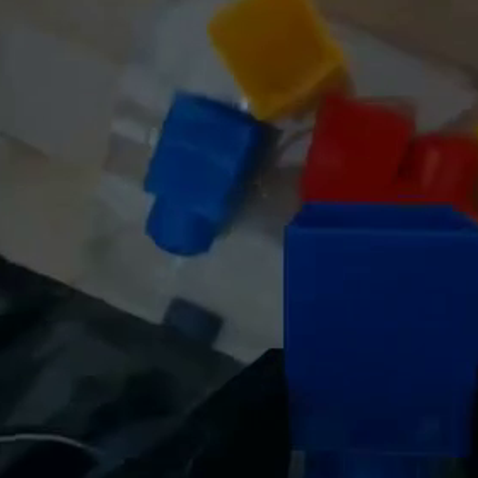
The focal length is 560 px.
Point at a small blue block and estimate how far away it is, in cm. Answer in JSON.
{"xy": [215, 139], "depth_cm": 20.0}
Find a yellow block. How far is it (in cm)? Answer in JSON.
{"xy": [279, 52], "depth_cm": 16.7}
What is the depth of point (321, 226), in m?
0.086
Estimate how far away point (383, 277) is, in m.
0.084
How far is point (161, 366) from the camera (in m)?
0.270
